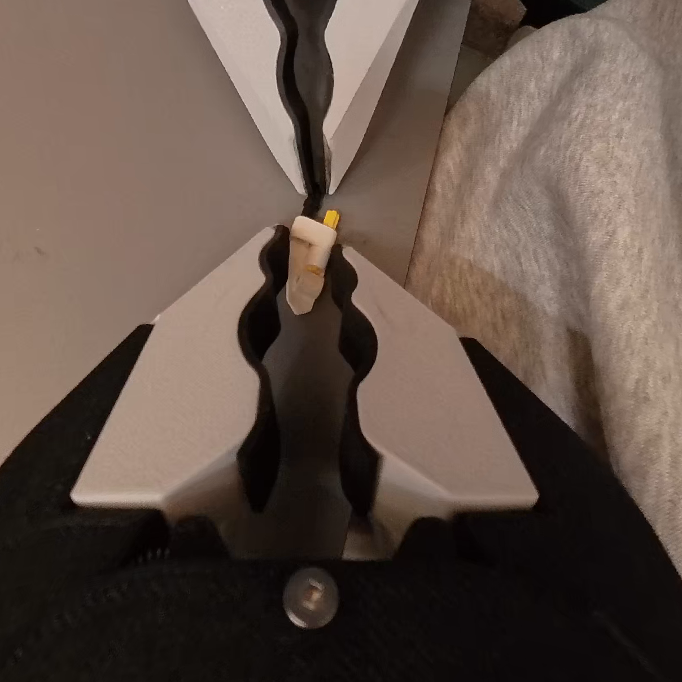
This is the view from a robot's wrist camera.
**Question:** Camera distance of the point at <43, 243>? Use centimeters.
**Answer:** About 12.5 cm.

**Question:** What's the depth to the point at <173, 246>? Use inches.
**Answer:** About 5.4 in.

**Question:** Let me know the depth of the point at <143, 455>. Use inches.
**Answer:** About 2.8 in.

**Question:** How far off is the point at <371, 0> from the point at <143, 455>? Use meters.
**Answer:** About 0.116 m.

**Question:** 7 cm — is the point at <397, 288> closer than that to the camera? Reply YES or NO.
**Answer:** NO.

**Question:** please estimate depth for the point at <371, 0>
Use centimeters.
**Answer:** About 10.6 cm.

